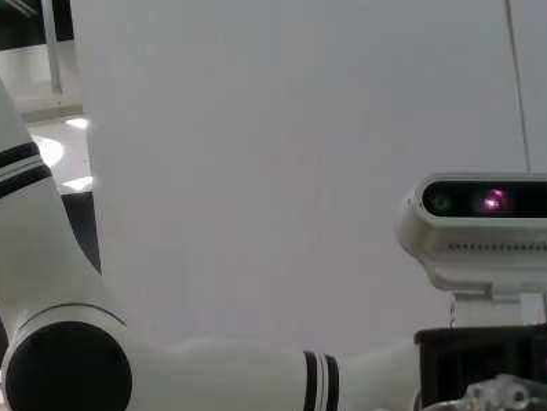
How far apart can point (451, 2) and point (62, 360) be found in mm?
453

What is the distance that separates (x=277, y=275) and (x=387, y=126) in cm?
15.4

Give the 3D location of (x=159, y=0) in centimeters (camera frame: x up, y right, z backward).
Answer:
(17.6, -9.8, -72.2)

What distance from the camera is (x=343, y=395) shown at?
0.456 metres

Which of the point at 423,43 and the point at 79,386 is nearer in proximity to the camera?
the point at 79,386

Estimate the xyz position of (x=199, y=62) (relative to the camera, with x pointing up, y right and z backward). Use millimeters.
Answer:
(122, -64, -715)

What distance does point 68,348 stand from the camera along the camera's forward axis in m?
0.391

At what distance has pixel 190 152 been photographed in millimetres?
714

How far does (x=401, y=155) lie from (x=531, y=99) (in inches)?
4.36

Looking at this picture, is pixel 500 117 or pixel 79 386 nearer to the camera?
pixel 79 386

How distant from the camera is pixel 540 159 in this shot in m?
0.676

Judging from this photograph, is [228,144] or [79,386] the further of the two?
[228,144]

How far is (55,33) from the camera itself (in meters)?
3.413

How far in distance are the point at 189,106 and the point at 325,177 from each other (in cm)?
13.2

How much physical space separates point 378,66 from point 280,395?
1.124 feet

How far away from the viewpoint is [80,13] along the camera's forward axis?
73.1 cm

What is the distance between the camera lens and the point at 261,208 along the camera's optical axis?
70.4cm

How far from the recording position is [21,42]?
362.2 centimetres

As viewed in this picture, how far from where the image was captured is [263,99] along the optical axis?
0.707 metres

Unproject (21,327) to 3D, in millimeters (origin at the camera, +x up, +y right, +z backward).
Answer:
(-59, -121, -402)

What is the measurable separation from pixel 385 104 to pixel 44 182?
0.361 m
